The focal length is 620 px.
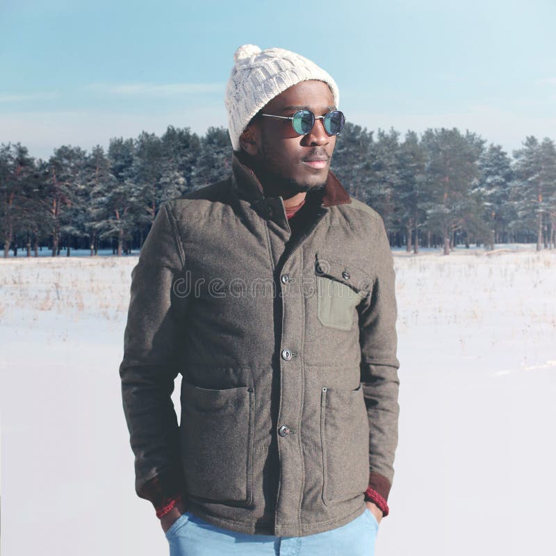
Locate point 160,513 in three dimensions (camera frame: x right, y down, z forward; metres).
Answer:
(-0.41, 0.82, 2.17)

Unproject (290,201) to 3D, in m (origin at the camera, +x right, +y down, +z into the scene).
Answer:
(0.05, -0.28, 2.30)

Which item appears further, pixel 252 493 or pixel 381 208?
pixel 381 208

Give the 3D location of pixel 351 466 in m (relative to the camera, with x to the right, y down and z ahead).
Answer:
(0.25, 0.65, 2.16)

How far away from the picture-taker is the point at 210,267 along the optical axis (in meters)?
2.14

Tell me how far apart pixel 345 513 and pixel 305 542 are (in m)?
0.17

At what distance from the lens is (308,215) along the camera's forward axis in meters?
2.29

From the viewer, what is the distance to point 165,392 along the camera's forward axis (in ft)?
7.59

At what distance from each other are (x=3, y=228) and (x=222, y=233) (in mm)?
57493

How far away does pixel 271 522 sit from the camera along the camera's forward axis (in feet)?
6.72

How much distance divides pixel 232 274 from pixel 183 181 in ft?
171

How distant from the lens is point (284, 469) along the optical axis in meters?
2.04

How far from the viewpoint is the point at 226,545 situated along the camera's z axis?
2.05 meters

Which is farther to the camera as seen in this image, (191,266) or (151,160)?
(151,160)

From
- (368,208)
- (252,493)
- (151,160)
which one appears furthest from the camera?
(151,160)

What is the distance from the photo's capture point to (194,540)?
2.08 metres

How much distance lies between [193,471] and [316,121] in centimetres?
128

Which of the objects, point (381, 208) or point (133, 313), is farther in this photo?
point (381, 208)

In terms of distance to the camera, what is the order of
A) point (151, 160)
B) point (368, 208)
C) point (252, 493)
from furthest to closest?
point (151, 160) → point (368, 208) → point (252, 493)

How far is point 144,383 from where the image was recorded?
228 centimetres

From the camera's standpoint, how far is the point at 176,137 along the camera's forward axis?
195 ft

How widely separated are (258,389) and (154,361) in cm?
43

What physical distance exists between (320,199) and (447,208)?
5943 centimetres
